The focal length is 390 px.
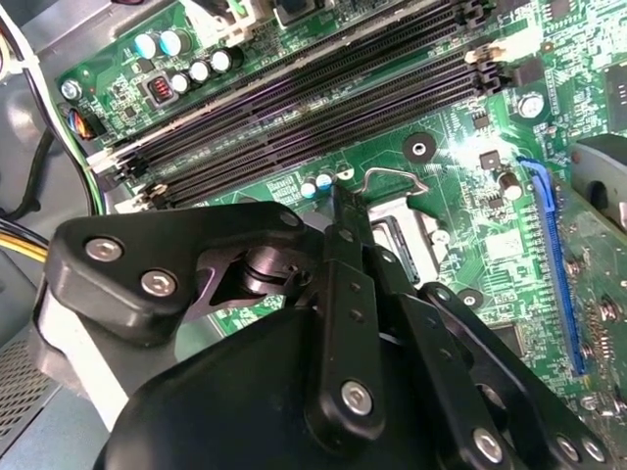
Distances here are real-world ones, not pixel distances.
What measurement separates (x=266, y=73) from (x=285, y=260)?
0.217ft

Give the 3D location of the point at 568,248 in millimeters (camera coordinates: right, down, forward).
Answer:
(89, 5, 133)

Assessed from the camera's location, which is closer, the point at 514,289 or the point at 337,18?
the point at 337,18

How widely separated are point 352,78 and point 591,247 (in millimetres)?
91

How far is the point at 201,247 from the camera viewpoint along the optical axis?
89 millimetres

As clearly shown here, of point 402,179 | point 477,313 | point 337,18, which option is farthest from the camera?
point 477,313

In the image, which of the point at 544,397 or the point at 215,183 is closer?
the point at 544,397

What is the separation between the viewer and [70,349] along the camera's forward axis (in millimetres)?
73

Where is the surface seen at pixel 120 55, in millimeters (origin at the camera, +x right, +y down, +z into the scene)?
(-73, -68, 146)

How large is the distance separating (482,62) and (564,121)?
1.63 inches

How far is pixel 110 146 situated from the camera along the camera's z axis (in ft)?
0.486

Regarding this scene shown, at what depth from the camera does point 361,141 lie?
0.148 meters

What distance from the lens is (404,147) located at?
0.478 feet

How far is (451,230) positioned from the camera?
0.160 m

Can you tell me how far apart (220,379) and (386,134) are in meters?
0.110

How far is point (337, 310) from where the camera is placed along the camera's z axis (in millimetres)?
83

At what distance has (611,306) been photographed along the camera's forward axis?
10.9 centimetres

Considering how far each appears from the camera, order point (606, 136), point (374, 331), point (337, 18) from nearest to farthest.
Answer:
point (374, 331) → point (606, 136) → point (337, 18)

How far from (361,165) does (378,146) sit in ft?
0.033

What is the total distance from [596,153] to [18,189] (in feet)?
0.810

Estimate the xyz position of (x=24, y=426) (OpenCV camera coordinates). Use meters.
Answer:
(-0.092, 0.062, 0.122)

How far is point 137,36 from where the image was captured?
5.24 inches
